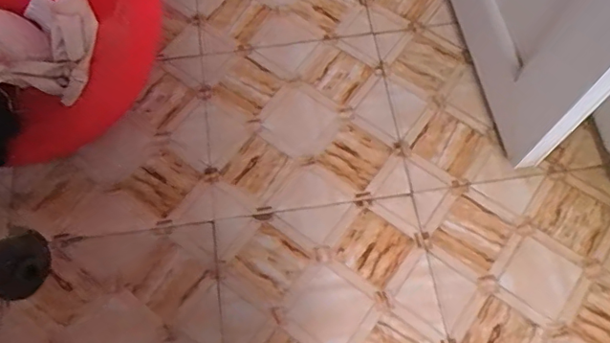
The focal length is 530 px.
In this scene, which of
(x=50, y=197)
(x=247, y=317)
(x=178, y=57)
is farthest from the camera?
(x=178, y=57)

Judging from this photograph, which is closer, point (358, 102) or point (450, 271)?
point (450, 271)

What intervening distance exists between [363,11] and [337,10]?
0.155 ft

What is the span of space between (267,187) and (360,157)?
0.152 m

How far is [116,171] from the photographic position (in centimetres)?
81.8

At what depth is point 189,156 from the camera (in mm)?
823

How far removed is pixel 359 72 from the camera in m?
0.886

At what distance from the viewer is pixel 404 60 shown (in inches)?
35.10

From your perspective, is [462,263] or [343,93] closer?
[462,263]

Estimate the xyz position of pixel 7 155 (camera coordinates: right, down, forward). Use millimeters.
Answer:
(-440, -23, 780)

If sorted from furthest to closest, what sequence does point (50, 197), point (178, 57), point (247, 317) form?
point (178, 57), point (50, 197), point (247, 317)

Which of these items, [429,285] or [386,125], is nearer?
[429,285]

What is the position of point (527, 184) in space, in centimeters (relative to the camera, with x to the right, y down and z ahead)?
(33.4, 1.9, 80.2)

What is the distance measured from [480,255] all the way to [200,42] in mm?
568

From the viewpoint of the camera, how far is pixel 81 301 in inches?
28.73

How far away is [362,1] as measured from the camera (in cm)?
94.2

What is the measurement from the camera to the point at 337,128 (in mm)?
836

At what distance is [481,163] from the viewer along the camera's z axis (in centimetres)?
81.8

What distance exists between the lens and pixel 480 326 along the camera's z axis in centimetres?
72.4

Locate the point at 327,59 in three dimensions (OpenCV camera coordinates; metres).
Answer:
(0.038, -0.189, 0.896)

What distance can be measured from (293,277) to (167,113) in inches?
13.17

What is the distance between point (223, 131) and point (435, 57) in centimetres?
37.3

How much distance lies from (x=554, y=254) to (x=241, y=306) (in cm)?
44.7
